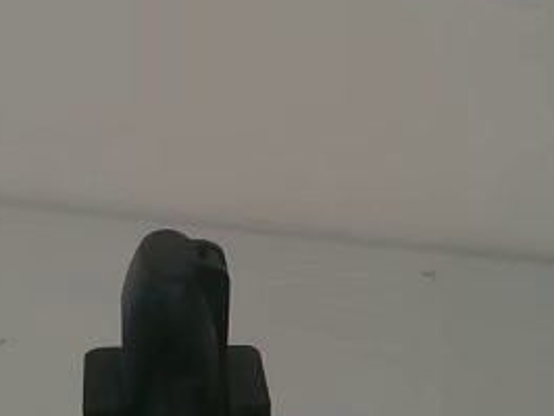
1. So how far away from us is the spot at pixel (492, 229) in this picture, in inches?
23.2 inches, roughly.
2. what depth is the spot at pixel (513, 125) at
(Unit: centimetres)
The spot at pixel (513, 125) sits about 56.1 centimetres away.
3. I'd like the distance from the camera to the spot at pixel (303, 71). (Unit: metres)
It's about 0.542 metres away.
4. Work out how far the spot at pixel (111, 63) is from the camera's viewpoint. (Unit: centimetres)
Looks like 53.9 centimetres.
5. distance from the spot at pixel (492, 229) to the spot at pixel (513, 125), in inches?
approx 2.9 inches
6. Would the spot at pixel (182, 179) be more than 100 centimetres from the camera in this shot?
no
